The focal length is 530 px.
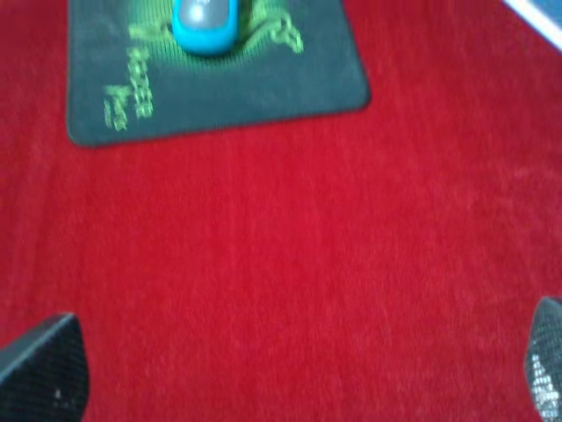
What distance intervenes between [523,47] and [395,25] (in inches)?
4.51

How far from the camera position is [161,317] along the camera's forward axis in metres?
0.35

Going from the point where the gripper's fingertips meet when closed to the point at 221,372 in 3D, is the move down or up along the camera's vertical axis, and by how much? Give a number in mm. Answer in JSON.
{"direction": "down", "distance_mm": 70}

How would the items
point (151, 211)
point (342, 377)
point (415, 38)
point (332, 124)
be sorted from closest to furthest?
1. point (342, 377)
2. point (151, 211)
3. point (332, 124)
4. point (415, 38)

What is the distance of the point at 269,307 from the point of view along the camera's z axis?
360 millimetres

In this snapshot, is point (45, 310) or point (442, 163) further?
point (442, 163)

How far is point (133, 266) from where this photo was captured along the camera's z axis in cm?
37.1

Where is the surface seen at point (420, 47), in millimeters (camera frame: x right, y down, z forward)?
(118, -147, 475)

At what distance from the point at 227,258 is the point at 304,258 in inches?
2.13

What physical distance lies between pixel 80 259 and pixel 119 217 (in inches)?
1.58

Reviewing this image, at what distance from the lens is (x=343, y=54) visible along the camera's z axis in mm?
465

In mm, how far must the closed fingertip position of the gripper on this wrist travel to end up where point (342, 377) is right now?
230

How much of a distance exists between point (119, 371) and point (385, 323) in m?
0.28

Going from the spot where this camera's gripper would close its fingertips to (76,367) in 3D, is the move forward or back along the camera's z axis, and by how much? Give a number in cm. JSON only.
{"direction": "back", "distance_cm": 1.8}

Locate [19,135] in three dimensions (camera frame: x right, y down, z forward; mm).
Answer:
(-209, -61, 421)

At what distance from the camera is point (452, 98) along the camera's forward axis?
449 mm

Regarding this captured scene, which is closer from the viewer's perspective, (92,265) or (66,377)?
(66,377)

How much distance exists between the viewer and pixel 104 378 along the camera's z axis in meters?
0.09

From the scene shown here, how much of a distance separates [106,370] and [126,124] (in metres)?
0.36

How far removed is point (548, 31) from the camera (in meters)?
0.48

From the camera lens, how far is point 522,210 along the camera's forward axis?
1.312 ft

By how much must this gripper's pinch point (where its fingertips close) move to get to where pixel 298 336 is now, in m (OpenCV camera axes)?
(0.004, 0.050, 0.228)

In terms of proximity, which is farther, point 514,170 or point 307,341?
point 514,170

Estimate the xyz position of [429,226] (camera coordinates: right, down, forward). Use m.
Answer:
(0.105, 0.009, 0.392)

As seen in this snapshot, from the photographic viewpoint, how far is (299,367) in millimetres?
342

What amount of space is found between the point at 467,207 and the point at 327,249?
0.11 metres

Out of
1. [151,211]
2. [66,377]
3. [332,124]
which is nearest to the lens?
[66,377]
